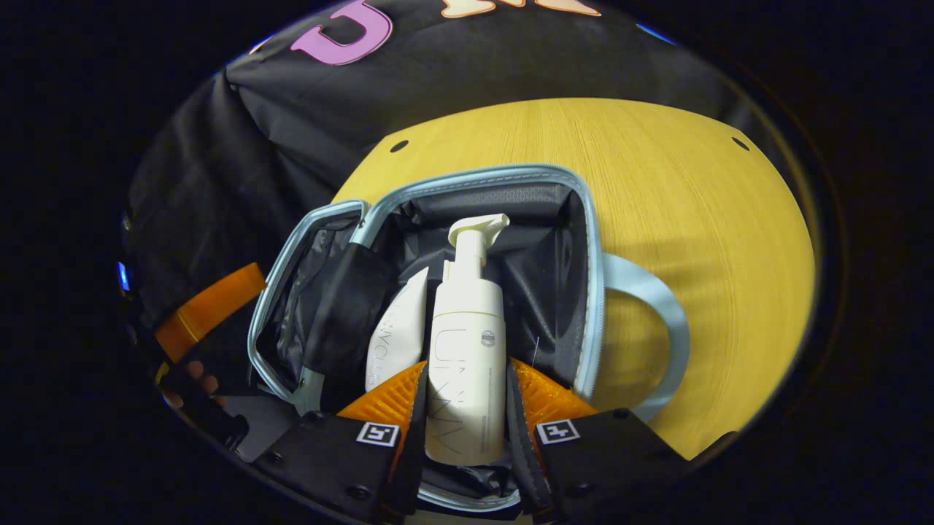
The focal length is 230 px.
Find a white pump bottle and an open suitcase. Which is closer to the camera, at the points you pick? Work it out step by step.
White pump bottle: pixel (467, 350), depth ≈ 11.6 cm
Open suitcase: pixel (584, 240), depth ≈ 13.7 cm
Depths: 11.6 < 13.7
Closer: white pump bottle
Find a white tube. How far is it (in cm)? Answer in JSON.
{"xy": [398, 339], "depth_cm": 18.4}
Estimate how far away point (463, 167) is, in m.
0.341
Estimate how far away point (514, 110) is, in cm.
40.4
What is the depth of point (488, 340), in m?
0.122
